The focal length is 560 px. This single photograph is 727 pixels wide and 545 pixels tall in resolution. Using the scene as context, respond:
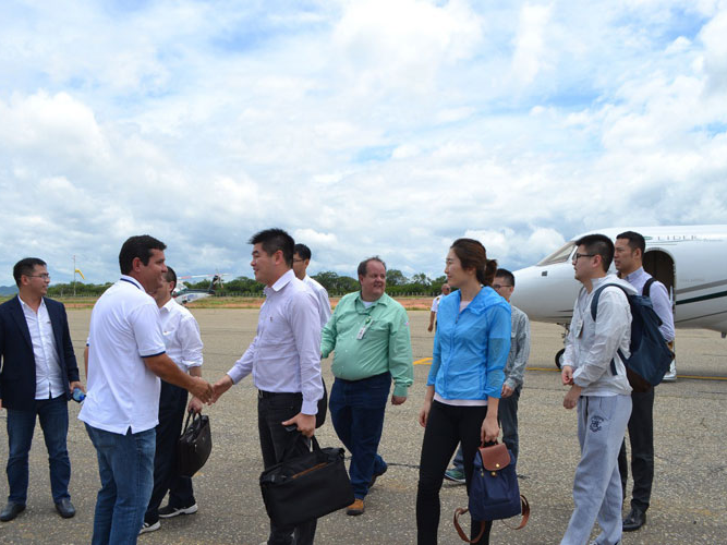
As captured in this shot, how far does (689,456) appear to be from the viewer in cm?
554

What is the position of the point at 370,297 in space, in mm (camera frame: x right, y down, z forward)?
(54, 203, 4613)

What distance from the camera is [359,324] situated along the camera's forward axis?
4547 mm

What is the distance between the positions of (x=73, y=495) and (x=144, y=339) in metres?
2.62

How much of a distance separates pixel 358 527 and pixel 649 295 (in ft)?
9.14

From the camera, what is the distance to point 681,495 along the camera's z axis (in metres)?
4.52

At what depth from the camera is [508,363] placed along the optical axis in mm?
4754

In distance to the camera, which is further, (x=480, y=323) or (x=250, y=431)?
(x=250, y=431)

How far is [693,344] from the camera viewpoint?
16.3 meters

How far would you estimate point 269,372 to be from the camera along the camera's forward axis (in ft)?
11.1

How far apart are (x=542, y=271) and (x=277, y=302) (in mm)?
8603

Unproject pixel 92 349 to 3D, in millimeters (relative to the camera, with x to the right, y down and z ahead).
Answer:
(-1401, 397, 2884)

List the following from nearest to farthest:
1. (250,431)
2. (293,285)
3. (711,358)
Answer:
(293,285), (250,431), (711,358)

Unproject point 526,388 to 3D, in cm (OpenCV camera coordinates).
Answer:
(265, 188, 909)

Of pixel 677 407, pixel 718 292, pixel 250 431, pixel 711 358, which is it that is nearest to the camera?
pixel 250 431

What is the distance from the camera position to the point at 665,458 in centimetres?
549

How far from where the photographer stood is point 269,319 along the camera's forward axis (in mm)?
3395

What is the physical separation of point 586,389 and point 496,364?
0.64 metres

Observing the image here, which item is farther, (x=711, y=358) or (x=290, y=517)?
(x=711, y=358)

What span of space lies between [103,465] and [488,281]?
2.45 m

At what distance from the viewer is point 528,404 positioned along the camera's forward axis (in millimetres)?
7835

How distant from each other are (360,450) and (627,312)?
7.35 ft

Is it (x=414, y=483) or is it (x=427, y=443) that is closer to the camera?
(x=427, y=443)
